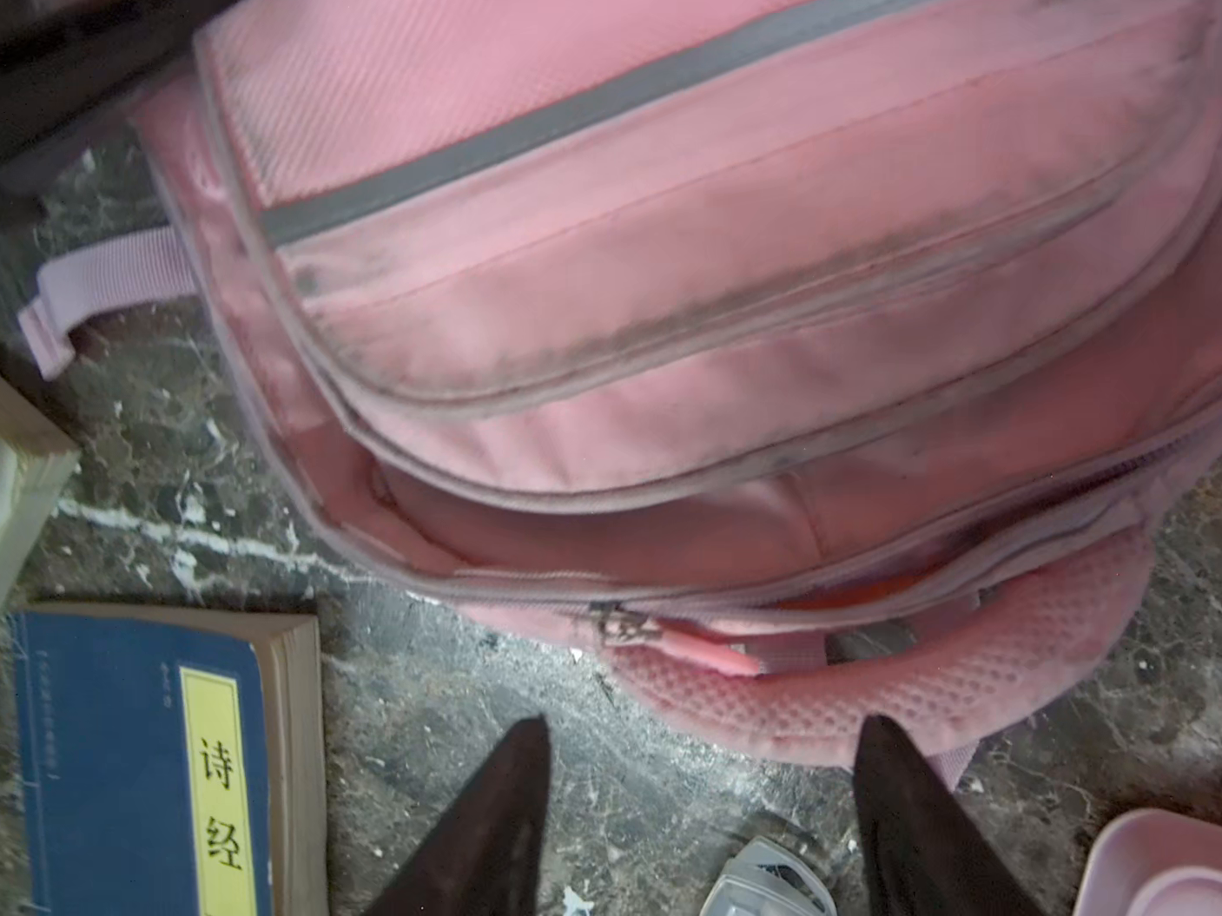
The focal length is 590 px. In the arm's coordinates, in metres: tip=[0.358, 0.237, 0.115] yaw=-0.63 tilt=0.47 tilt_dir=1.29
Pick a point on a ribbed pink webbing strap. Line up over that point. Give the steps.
Ribbed pink webbing strap: at (134, 270)
Where the gripper would land: (724, 636)
Gap right in the picture ≈ -0.222 m
Gap up in the picture ≈ 0.098 m
Picture right, in the arm's axes = (cos(yaw), sin(yaw)) = (cos(-0.63), sin(-0.63)) = (0.808, -0.589)
Picture up, in the arm's axes = (-sin(yaw), cos(yaw)) = (0.589, 0.808)
Move = gap right × picture right + gap up × picture up = -0.222 × (0.808, -0.589) + 0.098 × (0.589, 0.808) = (-0.122, 0.210) m
Goal = tip + move = (0.358, 0.237) + (-0.122, 0.210) = (0.236, 0.447) m
Length of the move = √((-0.122)² + 0.210²) = 0.243 m
Lined up before the move (within 0.02 m)? 0.243 ≥ 0.02, so no
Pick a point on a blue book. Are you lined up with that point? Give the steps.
Blue book: at (168, 704)
Where the gripper would land: (724, 636)
Gap right in the picture ≈ -0.214 m
Gap up in the picture ≈ -0.052 m
Picture right, in the arm's axes = (cos(yaw), sin(yaw)) = (cos(-0.63), sin(-0.63)) = (0.808, -0.589)
Picture up, in the arm's axes = (-sin(yaw), cos(yaw)) = (0.589, 0.808)
Move = gap right × picture right + gap up × picture up = -0.214 × (0.808, -0.589) + (-0.052) × (0.589, 0.808) = (-0.204, 0.084) m
Goal = tip + move = (0.358, 0.237) + (-0.204, 0.084) = (0.154, 0.321) m
Length of the move = √((-0.204)² + 0.084²) = 0.221 m
Lined up (within 0.02 m)? 0.221 ≥ 0.02, so no
